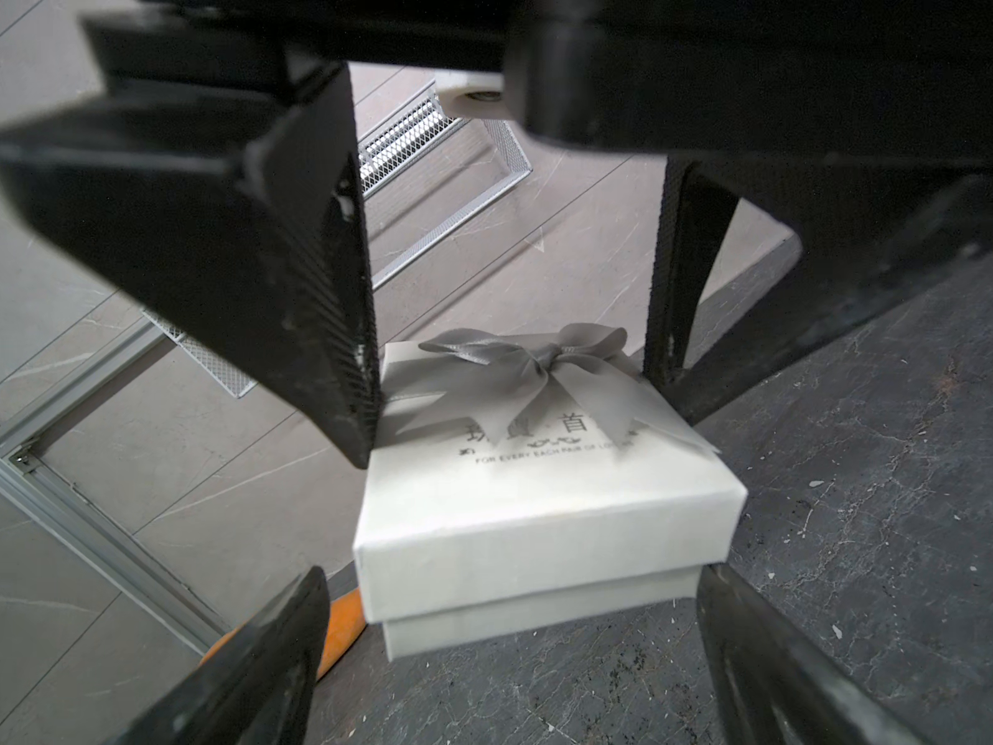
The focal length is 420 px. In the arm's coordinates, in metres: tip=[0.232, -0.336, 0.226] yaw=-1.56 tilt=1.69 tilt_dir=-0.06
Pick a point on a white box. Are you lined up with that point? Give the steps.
White box: at (538, 517)
Going straight down, the gripper lands at: (513, 593)
Gap right in the image ≈ 0.018 m
Gap up in the image ≈ -0.009 m, ignoring height (the point only appears above the landing spot because of the viewpoint)
Image right, in the arm's axes = (cos(yaw), sin(yaw)) = (cos(-1.56), sin(-1.56)) = (0.011, -1.000)
Image up, in the arm's axes = (-sin(yaw), cos(yaw)) = (1.000, 0.011)
Move = gap right · image right + gap up · image up = 0.018 · (0.011, -1.000) + (-0.009) · (1.000, 0.011) = (-0.009, -0.018) m
Target = tip + move = (0.232, -0.336) + (-0.009, -0.018) = (0.223, -0.354) m
Length of the move = √((-0.009)² + (-0.018)²) = 0.02012 m
Lined up (within 0.02 m)? 0.02012 ≥ 0.02, so no
